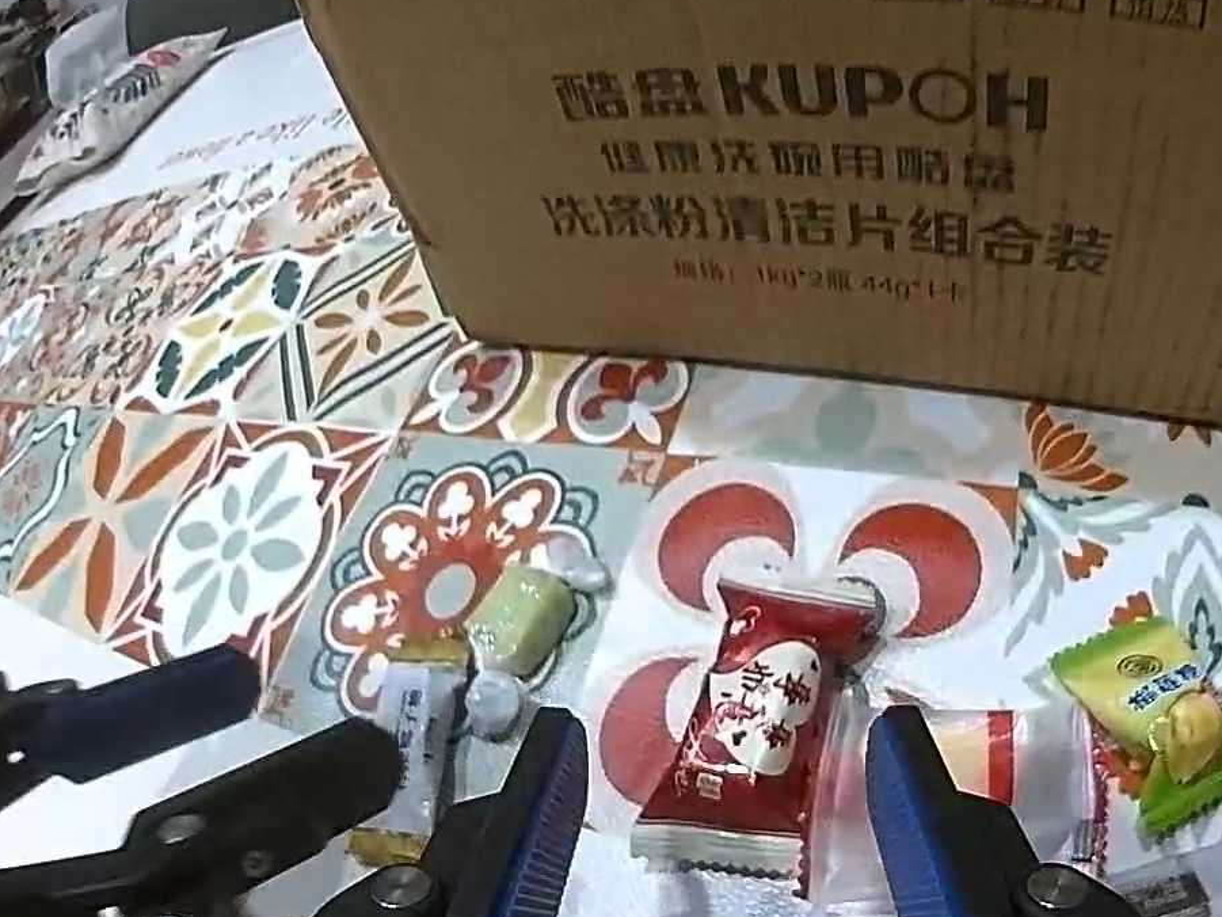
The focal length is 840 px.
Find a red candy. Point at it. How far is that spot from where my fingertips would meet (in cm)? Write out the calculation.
Where the fingertips would meet: at (732, 734), depth: about 12.9 cm
Red candy: at (731, 802), depth: about 15.1 cm
Forward = object depth - fingertip depth = 15.1 - 12.9 = 2.2 cm
Right of the fingertips: about 0.0 cm
Down from the fingertips: about 2.0 cm
Total distance = sqrt(forward^2 + right^2 + down^2) = sqrt(2.2^2 + 0.0^2 + 2.0^2) = 3.0 cm
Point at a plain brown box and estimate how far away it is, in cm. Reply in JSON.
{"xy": [1019, 12], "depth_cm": 12.0}
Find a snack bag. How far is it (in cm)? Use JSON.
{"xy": [1138, 673], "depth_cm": 15.4}
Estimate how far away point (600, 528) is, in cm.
21.2
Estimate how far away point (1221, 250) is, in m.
0.145
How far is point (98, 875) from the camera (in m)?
0.081
